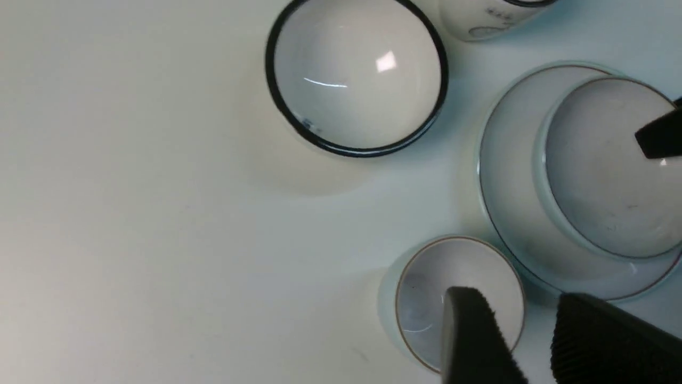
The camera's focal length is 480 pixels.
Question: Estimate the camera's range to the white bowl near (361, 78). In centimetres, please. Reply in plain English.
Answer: Depth: 32.9 centimetres.

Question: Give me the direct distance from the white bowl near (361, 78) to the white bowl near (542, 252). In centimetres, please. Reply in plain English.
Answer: Roughly 17.3 centimetres in a straight line.

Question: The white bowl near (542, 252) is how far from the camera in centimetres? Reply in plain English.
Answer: The camera is 33.5 centimetres from the white bowl near (542, 252).

